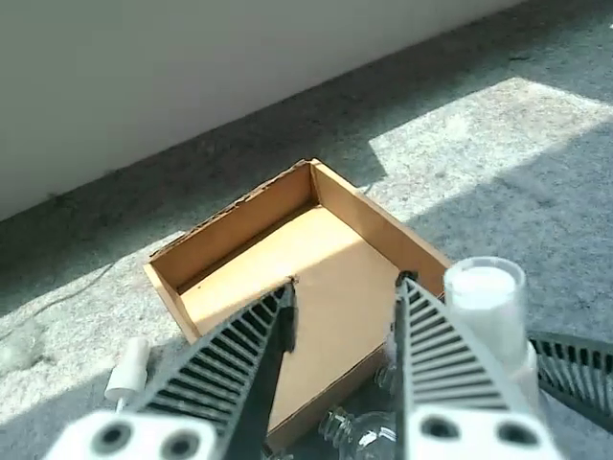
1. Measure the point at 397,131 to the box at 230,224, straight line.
0.193 m
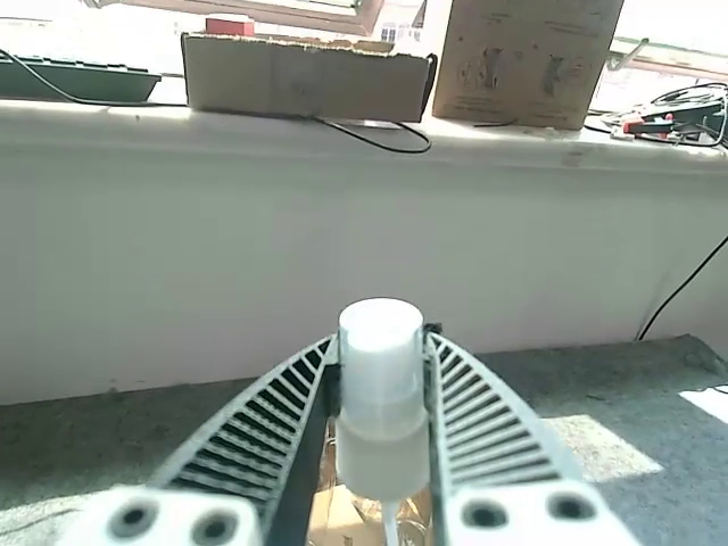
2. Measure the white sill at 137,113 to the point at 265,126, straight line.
0.090 m
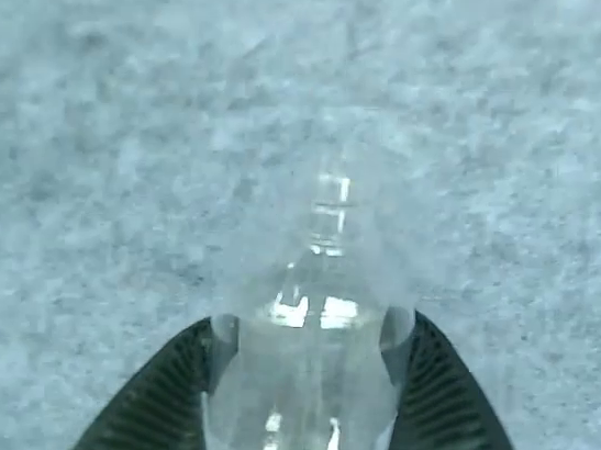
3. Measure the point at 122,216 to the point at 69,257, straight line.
0.018 m
